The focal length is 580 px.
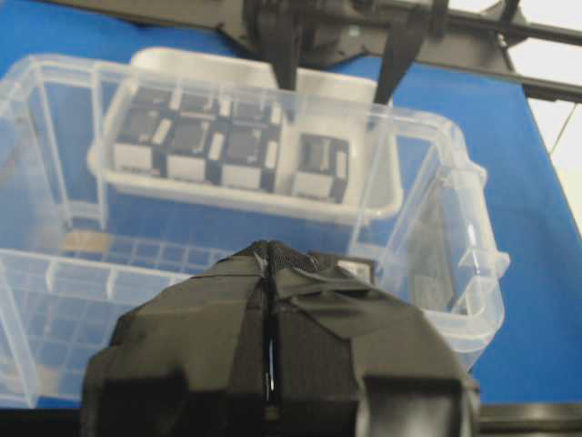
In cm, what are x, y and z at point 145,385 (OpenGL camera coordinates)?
(-1.6, -2.1, -6.9)

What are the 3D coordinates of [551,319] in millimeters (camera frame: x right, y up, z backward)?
(248, -96, -527)

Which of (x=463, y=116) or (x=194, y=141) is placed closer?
(x=194, y=141)

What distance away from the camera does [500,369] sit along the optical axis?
0.480 meters

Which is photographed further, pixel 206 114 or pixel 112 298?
pixel 206 114

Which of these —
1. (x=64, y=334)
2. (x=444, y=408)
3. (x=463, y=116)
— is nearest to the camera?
(x=444, y=408)

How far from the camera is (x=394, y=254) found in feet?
1.639

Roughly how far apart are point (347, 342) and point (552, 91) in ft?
2.931

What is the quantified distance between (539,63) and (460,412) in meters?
0.997

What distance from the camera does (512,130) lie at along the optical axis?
74.8 cm

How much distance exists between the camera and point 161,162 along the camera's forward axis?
0.497m

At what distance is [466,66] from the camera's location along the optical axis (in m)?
0.866

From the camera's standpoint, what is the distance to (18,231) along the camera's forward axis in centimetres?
44.3

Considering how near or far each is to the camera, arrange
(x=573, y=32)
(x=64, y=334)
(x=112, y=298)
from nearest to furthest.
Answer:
1. (x=112, y=298)
2. (x=64, y=334)
3. (x=573, y=32)

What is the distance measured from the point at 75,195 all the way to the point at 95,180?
23mm

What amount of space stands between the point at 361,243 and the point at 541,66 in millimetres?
600

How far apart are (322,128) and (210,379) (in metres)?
0.394

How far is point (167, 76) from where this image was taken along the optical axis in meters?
0.429

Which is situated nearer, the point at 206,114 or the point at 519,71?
the point at 206,114

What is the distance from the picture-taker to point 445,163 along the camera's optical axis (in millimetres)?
413

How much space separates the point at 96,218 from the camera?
52.0 centimetres

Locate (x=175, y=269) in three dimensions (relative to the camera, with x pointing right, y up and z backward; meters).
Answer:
(-0.092, -0.047, -0.505)

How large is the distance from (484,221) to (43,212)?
0.342 meters
